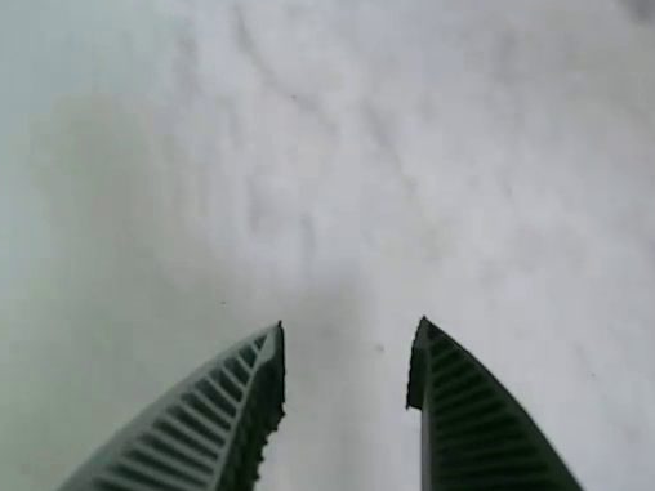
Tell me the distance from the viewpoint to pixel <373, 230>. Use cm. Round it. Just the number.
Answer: 16
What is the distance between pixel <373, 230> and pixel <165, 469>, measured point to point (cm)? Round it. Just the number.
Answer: 9
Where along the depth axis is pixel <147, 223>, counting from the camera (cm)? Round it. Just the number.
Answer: 18
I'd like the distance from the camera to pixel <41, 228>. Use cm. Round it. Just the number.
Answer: 19
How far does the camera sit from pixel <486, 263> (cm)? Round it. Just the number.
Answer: 15
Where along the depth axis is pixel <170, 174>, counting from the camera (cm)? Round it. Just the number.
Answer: 18
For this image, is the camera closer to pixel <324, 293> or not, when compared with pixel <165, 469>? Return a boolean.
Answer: false
